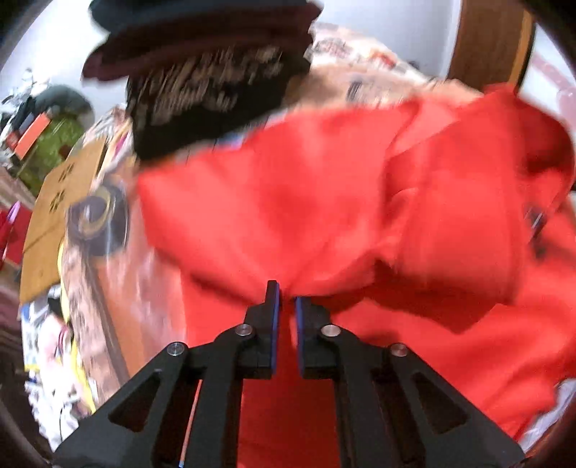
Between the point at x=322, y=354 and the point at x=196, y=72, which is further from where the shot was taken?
the point at x=196, y=72

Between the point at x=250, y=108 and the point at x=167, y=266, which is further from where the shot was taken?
the point at x=250, y=108

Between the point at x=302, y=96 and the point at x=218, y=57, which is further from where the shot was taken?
the point at x=302, y=96

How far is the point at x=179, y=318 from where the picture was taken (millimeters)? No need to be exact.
166mm

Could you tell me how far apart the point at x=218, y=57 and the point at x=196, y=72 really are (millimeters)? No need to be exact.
29mm

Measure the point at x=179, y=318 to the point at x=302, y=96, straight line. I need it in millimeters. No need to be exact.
308mm

